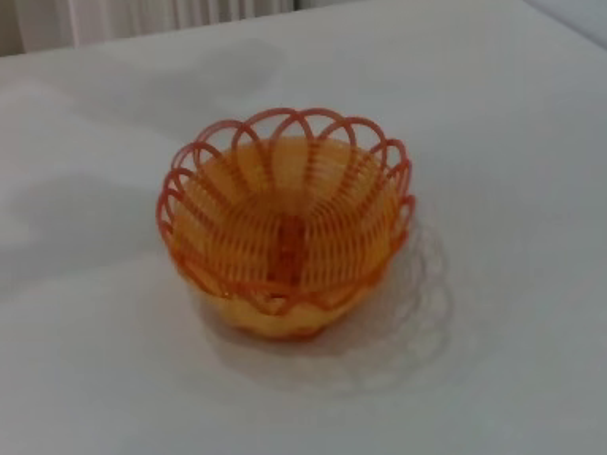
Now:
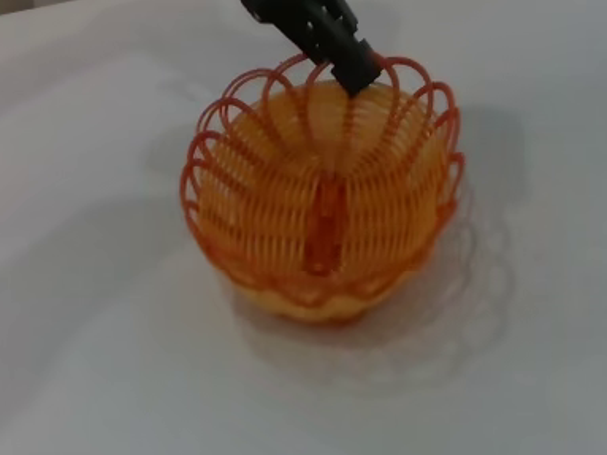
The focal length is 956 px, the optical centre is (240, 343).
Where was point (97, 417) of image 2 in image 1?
[73, 424]
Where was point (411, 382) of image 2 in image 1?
[364, 393]
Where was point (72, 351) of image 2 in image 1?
[50, 364]
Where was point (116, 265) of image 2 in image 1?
[93, 286]
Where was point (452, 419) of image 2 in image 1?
[400, 425]
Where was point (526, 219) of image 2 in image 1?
[475, 246]
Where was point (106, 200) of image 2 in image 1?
[86, 226]
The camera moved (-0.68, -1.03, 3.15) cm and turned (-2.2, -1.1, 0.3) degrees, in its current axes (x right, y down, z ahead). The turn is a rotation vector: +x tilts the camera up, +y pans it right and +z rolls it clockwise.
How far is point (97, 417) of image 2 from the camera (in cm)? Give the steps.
Match in image 1: (73, 424)
Lens distortion: small
With the camera's turn undone = (73, 424) rotated by (2.2, 1.1, -0.3) degrees = (93, 388)
Parallax in y = 388 − 417 = -29 px
Pixels from centre = 388 − 343 = 45 px
Depth = (focal length × move down − pixels from centre × move ahead) ÷ parallax = (956 × (-1.03) − 45 × 3.15) ÷ (-29) = (-984.68 − 141.75) ÷ (-29) = -1126.43 ÷ (-29) = 38.8 cm
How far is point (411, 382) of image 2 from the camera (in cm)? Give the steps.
Match in image 1: (364, 393)
Lens distortion: small
With the camera's turn undone = (364, 393) rotated by (2.2, 1.1, -0.3) degrees = (383, 356)
Parallax in x = 383 − 411 = -28 px
Pixels from centre = 383 − 240 = 143 px
Depth = (focal length × move right − pixels from centre × move ahead) ÷ parallax = (956 × (-0.68) − 143 × 3.15) ÷ (-28) = (-650.08 − 450.45) ÷ (-28) = -1100.53 ÷ (-28) = 39.3 cm
